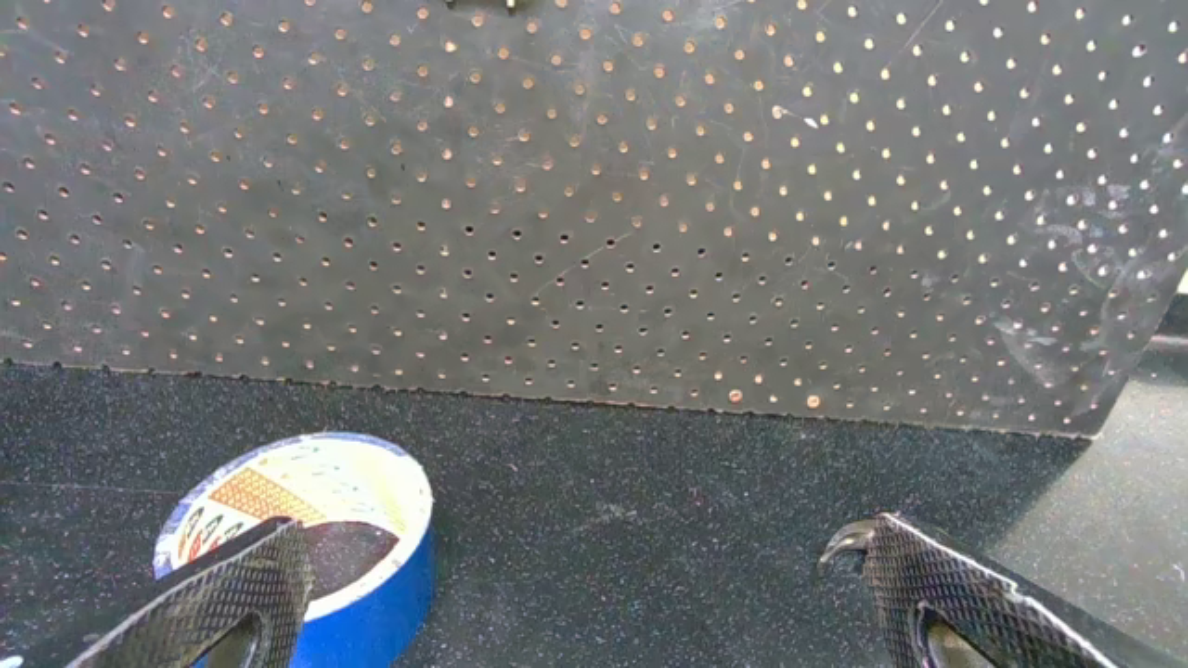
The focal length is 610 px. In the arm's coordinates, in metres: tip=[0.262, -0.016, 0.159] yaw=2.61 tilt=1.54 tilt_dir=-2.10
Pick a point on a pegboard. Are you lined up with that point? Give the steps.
Pegboard: pixel (799, 206)
Where the gripper would land, going straight down: below the image
Gap right in the image ≈ 0.106 m
Gap up in the image ≈ 0.244 m
Image right, in the arm's axes = (cos(yaw), sin(yaw)) = (cos(2.61), sin(2.61)) = (-0.862, 0.507)
Image up, in the arm's axes = (-sin(yaw), cos(yaw)) = (-0.507, -0.862)
Move = gap right · image right + gap up · image up = 0.106 · (-0.862, 0.507) + 0.244 · (-0.507, -0.862) = (-0.215, -0.157) m
New position = tip + move = (0.262, -0.016) + (-0.215, -0.157) = (0.047, -0.173) m
Distance to move = √((-0.215)² + (-0.157)²) = 0.266 m
Lined up (within 0.02 m)? 0.266 ≥ 0.02, so no
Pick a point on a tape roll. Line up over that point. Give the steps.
Tape roll: pixel (340, 481)
Where the gripper would land, going straight down: below the image
Gap right in the image ≈ -0.095 m
Gap up in the image ≈ 0.118 m
Image right, in the arm's axes = (cos(yaw), sin(yaw)) = (cos(2.61), sin(2.61)) = (-0.862, 0.507)
Image up, in the arm's axes = (-sin(yaw), cos(yaw)) = (-0.507, -0.862)
Move = gap right · image right + gap up · image up = -0.095 · (-0.862, 0.507) + 0.118 · (-0.507, -0.862) = (0.022, -0.150) m
New position = tip + move = (0.262, -0.016) + (0.022, -0.150) = (0.284, -0.166) m
Distance to move = √(0.022² + (-0.150)²) = 0.152 m
Lined up already (within 0.02 m)? 0.152 ≥ 0.02, so no
